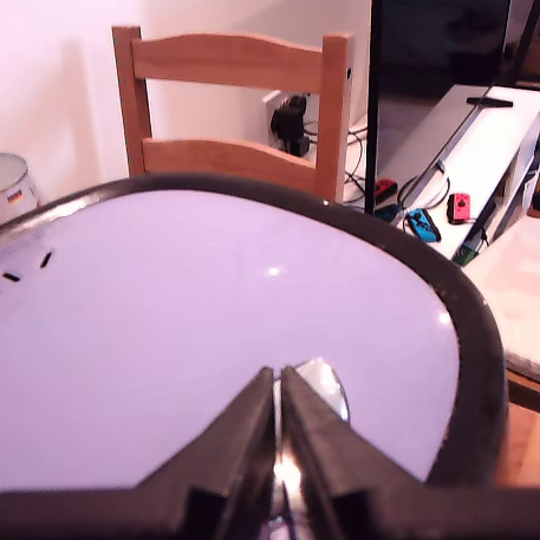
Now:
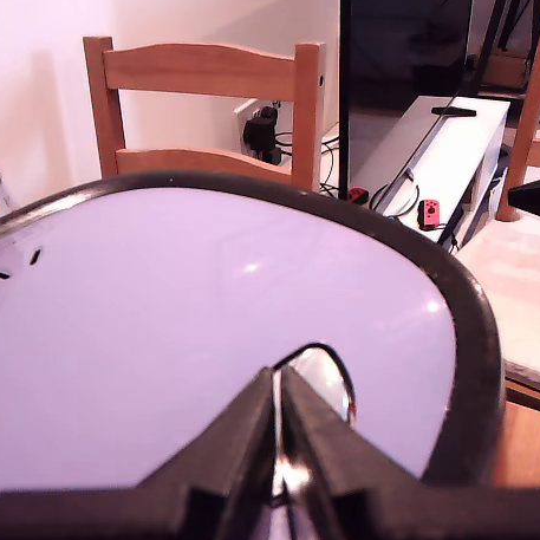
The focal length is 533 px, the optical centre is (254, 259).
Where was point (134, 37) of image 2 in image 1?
[163, 24]
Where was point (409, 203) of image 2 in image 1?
[439, 196]
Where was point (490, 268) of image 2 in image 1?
[519, 267]
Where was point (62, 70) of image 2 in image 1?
[91, 59]
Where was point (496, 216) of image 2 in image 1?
[528, 212]
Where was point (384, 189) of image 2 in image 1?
[414, 181]
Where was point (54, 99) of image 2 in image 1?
[84, 89]
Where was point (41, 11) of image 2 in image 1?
[72, 0]
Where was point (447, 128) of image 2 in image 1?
[481, 119]
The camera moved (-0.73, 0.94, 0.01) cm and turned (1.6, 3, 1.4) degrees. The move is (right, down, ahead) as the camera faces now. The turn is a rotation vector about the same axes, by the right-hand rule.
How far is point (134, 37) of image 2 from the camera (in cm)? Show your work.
Same point in image 1: (163, 24)
Lens distortion: small
Without the rotation = (163, 24) rotated by (-1.6, -3, -1.4) degrees = (130, 42)
Disparity in y = 42 − 37 = 5 px, too small to triangulate
Depth ≈ 83.1 cm
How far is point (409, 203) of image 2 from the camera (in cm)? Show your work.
Same point in image 1: (439, 196)
Lens distortion: small
Without the rotation = (439, 196) rotated by (-1.6, -3, -1.4) degrees = (406, 208)
Disparity in y = 208 − 203 = 5 px, too small to triangulate
Depth ≈ 102.1 cm
